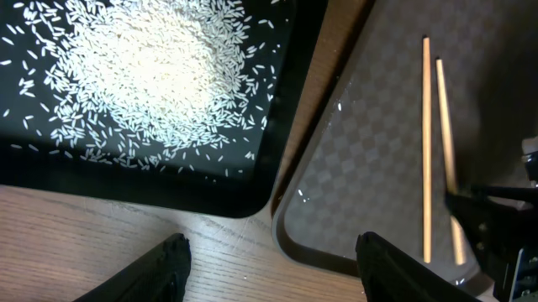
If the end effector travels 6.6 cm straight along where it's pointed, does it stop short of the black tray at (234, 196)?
Yes.

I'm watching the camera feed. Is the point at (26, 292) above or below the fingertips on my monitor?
In the camera image, the point at (26, 292) is below the fingertips.

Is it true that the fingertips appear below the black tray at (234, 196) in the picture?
Yes.

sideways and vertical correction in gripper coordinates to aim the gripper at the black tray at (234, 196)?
The gripper should go 3.1 cm to the left and 6.6 cm down.

